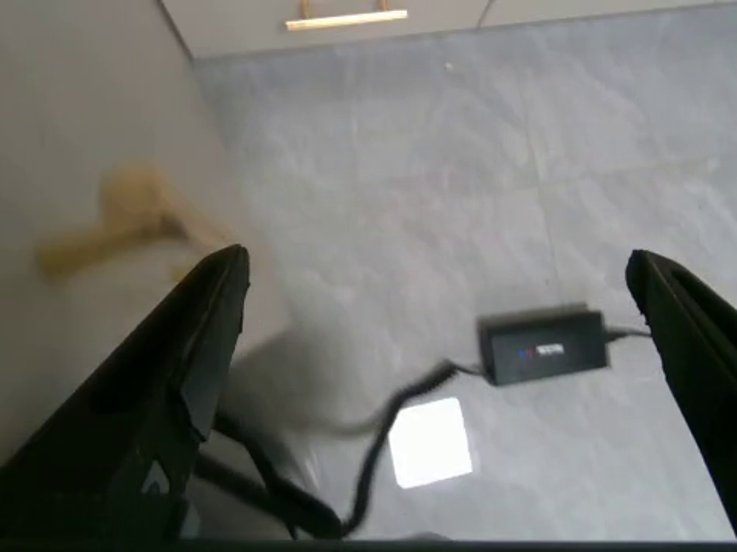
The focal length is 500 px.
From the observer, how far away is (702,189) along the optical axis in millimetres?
921

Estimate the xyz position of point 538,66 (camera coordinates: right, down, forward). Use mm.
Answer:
(301, -372, 869)

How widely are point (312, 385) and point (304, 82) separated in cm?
50.5

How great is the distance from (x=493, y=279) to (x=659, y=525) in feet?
2.022

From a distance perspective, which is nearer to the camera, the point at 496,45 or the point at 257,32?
the point at 257,32

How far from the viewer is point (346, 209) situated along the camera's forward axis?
33.35 inches

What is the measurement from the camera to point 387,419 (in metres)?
0.880

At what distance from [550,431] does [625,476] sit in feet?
0.631

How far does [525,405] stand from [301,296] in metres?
0.453

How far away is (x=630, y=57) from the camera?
89.0 centimetres

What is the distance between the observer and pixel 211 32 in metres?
0.626

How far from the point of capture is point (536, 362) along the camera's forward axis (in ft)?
2.936

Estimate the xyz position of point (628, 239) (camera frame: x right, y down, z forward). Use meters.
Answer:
(0.488, -0.068, 0.909)

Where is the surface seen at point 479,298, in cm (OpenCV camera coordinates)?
(19.9, 4.0, 88.8)

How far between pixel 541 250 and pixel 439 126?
0.287 metres

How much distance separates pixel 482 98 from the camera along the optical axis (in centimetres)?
85.8

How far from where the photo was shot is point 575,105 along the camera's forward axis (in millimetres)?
877

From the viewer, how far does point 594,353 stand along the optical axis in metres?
0.907

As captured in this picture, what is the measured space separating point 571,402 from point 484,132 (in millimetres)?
522

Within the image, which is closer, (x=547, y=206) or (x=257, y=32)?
(x=257, y=32)
